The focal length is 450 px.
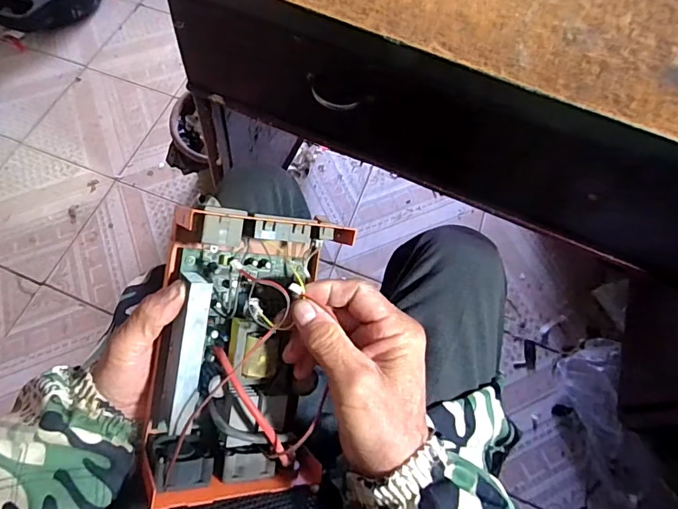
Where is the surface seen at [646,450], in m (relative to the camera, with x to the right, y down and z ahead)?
(0.579, 0.363, 0.984)

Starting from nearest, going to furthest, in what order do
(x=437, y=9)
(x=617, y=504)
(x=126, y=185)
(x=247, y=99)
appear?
(x=437, y=9), (x=247, y=99), (x=617, y=504), (x=126, y=185)

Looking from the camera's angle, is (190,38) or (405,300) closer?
(190,38)

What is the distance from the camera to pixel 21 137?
1.129 meters

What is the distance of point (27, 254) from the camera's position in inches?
40.11

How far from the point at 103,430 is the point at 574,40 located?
0.420 metres

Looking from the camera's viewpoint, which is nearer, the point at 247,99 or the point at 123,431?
the point at 123,431

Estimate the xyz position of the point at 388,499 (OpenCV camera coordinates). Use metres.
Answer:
(0.026, 0.137, 0.283)

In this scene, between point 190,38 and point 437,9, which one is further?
point 190,38

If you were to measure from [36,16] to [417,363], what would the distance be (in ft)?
5.079

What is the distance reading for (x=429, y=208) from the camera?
1.176 metres

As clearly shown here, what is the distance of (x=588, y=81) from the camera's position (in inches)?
11.66

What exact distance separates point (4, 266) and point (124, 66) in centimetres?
65.8

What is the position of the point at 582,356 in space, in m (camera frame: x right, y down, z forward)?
(0.483, 0.196, 1.001)

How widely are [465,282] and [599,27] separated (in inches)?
11.79

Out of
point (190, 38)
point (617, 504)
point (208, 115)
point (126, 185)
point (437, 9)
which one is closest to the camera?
point (437, 9)

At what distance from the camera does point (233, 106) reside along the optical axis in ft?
1.659

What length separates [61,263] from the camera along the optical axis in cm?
101.9

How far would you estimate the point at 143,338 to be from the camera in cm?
30.6

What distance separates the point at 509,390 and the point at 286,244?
0.829 meters

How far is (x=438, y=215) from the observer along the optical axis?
46.15 inches

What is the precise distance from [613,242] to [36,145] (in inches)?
50.84

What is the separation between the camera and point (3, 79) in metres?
1.211
